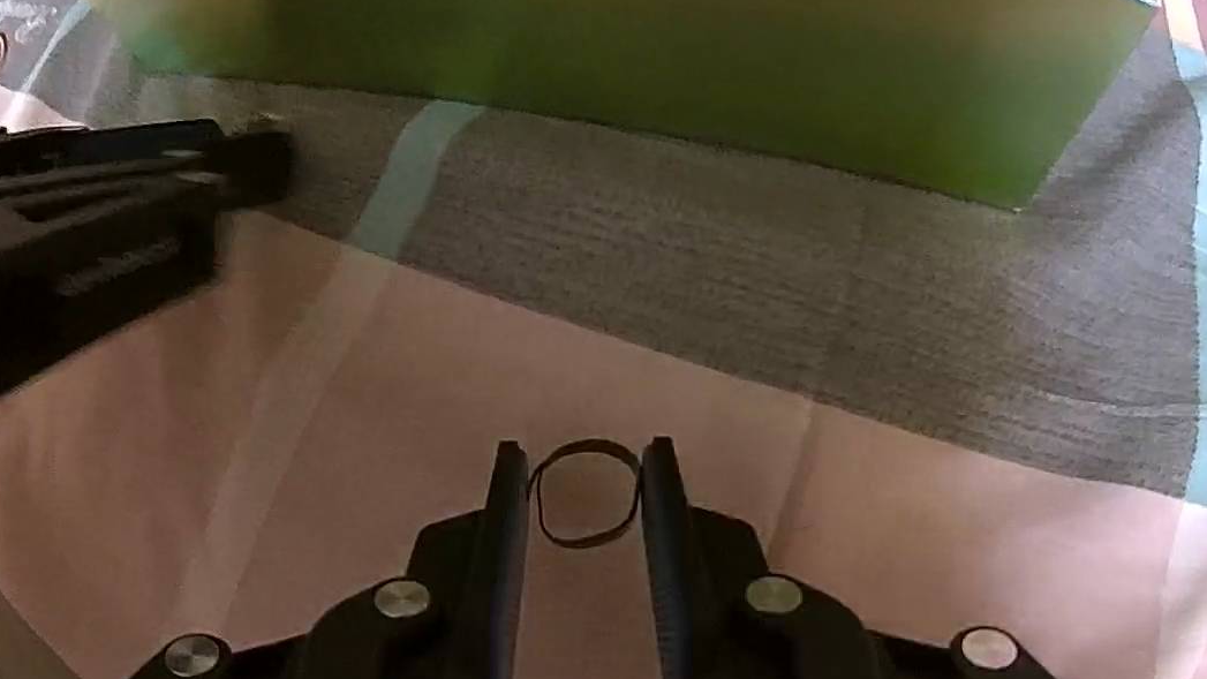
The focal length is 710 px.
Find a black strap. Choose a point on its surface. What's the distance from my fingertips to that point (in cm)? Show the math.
Where the fingertips would meet: pixel (594, 478), depth: about 12.9 cm
Black strap: pixel (585, 445), depth: about 13.6 cm
Forward = object depth - fingertip depth = 13.6 - 12.9 = 0.7 cm
Right of the fingertips: about -0.2 cm
Down from the fingertips: about -0.5 cm
Straight-line distance = sqrt(forward^2 + right^2 + down^2) = sqrt(0.7^2 + (-0.2)^2 + (-0.5)^2) = 0.9 cm
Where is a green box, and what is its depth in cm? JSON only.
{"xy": [904, 50], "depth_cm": 11.4}
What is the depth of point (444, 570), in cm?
8.6
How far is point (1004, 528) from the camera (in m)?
0.117
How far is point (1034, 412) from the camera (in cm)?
12.5
